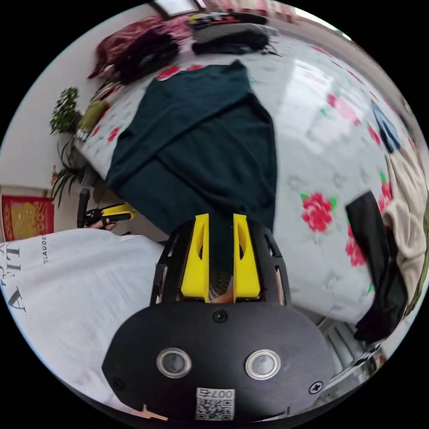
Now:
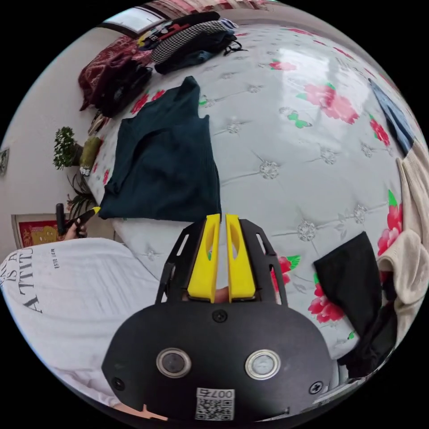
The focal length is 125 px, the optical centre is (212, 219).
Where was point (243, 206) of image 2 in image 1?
[300, 156]
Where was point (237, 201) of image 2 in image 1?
[295, 151]
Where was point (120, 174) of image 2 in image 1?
[145, 122]
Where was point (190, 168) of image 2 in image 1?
[249, 118]
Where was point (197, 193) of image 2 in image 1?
[258, 138]
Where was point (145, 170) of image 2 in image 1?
[188, 115]
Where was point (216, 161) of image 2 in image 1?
[273, 120]
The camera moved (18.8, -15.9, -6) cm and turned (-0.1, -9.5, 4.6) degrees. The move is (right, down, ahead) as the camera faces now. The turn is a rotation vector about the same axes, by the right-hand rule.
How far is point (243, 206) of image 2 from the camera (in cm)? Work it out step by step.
Same point in image 1: (300, 156)
Lens distortion: too large to triangulate
Depth by eye ≈ 28.0 cm
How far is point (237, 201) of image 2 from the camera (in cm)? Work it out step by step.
Same point in image 1: (295, 151)
Lens distortion: too large to triangulate
Depth by eye ≈ 28.5 cm
